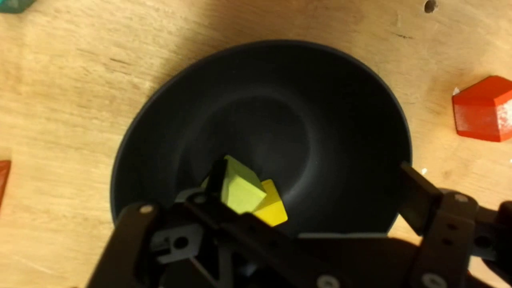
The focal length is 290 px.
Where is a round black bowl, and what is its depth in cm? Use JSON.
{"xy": [278, 103], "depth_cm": 20.7}
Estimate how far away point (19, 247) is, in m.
0.21
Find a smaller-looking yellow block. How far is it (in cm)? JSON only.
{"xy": [269, 211], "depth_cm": 22.1}
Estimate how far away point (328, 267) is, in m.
0.07
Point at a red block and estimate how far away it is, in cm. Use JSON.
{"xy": [482, 102], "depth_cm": 22.4}
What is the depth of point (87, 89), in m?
0.18
